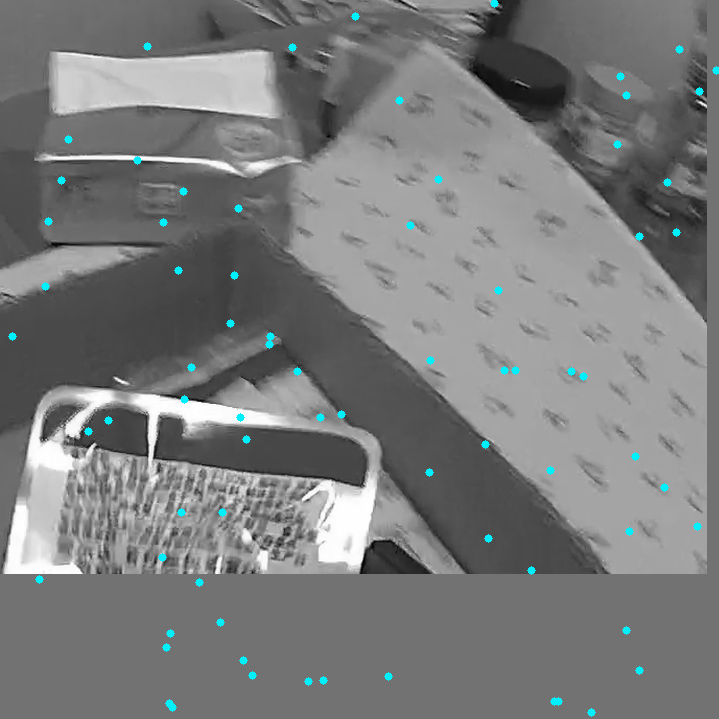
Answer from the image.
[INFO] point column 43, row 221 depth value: 37.4 cm.
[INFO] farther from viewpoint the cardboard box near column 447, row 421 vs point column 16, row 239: Point column 16, row 239.
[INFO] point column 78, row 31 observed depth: 116.6 cm.
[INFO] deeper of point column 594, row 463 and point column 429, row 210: Point column 429, row 210.
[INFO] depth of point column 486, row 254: 44.4 cm.
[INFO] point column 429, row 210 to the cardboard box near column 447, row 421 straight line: 23.2 cm.
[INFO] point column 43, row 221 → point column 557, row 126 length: 31.7 cm.
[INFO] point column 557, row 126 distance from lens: 48.2 cm.
